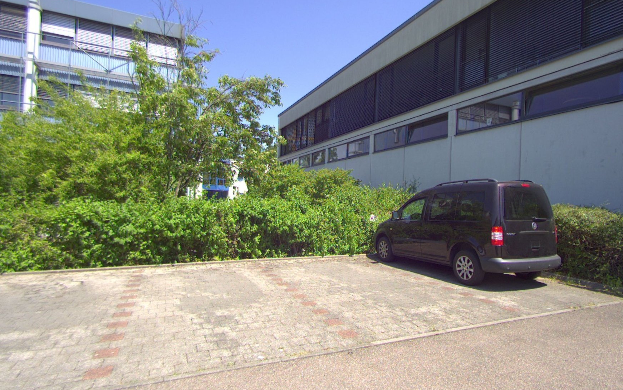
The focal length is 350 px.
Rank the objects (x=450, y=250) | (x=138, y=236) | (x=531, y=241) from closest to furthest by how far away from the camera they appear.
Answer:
(x=531, y=241) → (x=450, y=250) → (x=138, y=236)

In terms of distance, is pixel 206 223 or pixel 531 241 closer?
pixel 531 241

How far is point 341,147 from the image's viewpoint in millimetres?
23995

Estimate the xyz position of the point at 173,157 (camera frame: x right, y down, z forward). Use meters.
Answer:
(-4.11, -1.08, 10.69)

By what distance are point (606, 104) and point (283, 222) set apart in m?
8.36

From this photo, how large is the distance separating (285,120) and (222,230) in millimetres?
24581

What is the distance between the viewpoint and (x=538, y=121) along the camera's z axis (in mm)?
9962

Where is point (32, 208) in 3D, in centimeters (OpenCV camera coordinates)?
(-561, 26, 727)

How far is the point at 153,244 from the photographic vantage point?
312 inches

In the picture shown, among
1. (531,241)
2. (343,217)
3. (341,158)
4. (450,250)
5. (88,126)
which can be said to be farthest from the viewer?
(341,158)

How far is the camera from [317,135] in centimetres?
2572

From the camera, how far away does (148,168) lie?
929 centimetres

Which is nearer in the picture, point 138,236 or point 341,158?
point 138,236

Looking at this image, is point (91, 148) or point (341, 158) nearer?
point (91, 148)

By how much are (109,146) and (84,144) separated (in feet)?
1.56

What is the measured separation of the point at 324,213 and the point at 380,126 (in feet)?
31.5

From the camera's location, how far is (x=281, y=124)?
3325cm

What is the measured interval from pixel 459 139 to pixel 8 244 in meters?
12.9

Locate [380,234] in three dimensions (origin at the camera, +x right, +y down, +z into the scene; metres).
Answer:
(1.76, 0.97, 8.86)

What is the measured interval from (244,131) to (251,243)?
13.3 feet

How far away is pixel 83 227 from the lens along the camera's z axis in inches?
292

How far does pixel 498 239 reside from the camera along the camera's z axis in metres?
5.84

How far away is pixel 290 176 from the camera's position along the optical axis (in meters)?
22.2
